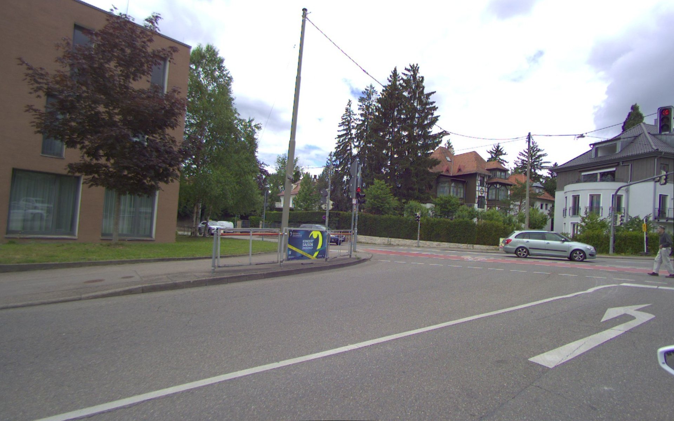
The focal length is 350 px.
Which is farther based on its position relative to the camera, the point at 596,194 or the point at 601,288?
the point at 596,194

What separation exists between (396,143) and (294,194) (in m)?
24.5

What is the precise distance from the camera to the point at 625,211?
3441 cm

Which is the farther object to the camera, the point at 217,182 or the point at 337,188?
the point at 337,188

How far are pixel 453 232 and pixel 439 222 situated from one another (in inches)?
62.0

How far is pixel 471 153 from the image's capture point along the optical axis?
60839 mm

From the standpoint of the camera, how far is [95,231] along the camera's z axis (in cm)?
1557

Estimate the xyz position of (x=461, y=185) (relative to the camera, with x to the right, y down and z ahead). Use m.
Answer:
(20.98, -4.62, 59.53)

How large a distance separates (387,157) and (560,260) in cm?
3386

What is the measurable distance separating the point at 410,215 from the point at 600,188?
71.5 feet

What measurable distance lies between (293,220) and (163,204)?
2535 centimetres

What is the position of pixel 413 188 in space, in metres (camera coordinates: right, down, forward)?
(9.87, -3.10, 46.23)

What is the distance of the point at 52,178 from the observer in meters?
14.9

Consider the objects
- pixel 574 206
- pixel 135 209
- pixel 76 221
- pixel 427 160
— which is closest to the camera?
pixel 76 221

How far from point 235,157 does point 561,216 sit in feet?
129

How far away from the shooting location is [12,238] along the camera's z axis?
44.7ft

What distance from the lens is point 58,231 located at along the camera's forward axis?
1504 centimetres

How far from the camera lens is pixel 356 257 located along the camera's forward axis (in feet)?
43.4

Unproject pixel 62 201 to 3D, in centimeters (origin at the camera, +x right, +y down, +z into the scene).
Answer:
(-1223, -48, 1526)

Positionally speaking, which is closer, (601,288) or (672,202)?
(601,288)

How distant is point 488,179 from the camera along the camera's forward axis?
57.8 m

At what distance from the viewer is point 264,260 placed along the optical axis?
37.0ft

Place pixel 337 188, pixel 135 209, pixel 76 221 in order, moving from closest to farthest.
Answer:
pixel 76 221 → pixel 135 209 → pixel 337 188
